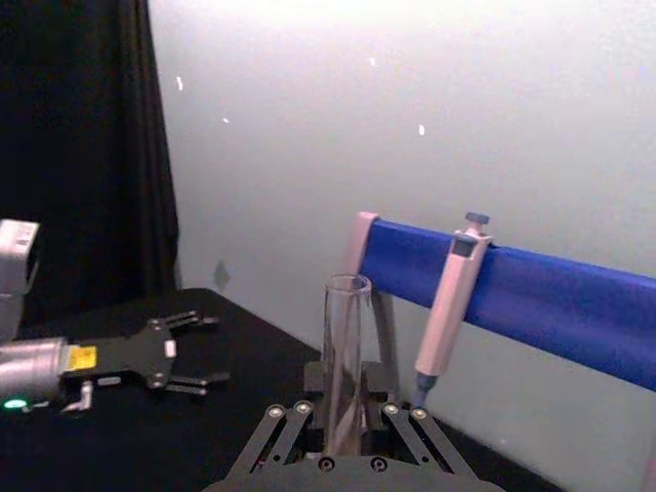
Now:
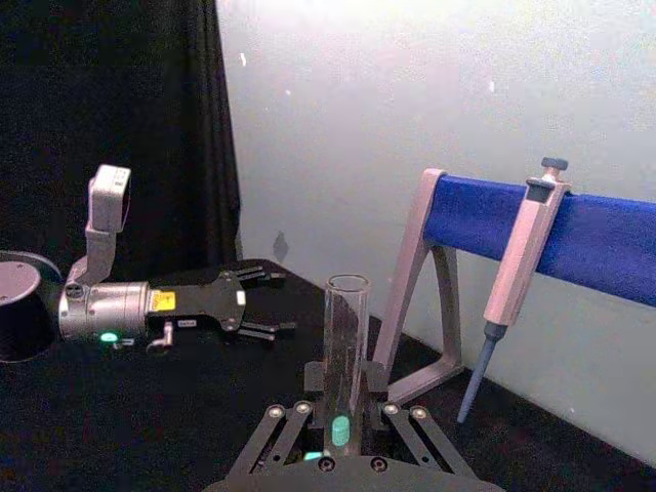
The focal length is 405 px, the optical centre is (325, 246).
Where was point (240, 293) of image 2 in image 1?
[169, 343]
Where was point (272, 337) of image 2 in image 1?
[203, 391]
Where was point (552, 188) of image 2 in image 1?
[476, 242]
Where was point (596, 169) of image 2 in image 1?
[517, 215]
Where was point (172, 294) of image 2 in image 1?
[93, 349]
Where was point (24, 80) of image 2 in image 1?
out of view
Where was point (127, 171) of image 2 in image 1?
[34, 226]
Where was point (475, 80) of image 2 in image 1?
[406, 123]
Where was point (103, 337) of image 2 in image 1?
[7, 404]
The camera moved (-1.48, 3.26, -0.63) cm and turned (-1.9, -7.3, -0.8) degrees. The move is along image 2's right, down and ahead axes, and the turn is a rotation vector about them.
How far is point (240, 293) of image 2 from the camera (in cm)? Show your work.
Match in image 1: (169, 343)
Lens distortion: small
Without the rotation = (169, 343) rotated by (1.9, 7.3, 0.8) degrees = (225, 324)
Disparity in y = 324 - 293 = 31 px
Pixels from centre = 324 - 246 = 78 px
Depth = (focal length * move down - pixels from centre * move ahead) / disparity = (405 * 3.26 - 78 * (-0.63)) / 31 = (1320.3 - (-49.14)) / 31 = 1369.44 / 31 = 44.2 cm
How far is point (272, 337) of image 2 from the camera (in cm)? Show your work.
Match in image 1: (203, 391)
Lens distortion: small
Without the rotation = (203, 391) rotated by (1.9, 7.3, 0.8) degrees = (257, 371)
Disparity in y = 371 - 337 = 34 px
Pixels from centre = 371 - 246 = 125 px
Depth = (focal length * move down - pixels from centre * move ahead) / disparity = (405 * 3.26 - 125 * (-0.63)) / 34 = (1320.3 - (-78.75)) / 34 = 1399.05 / 34 = 41.1 cm
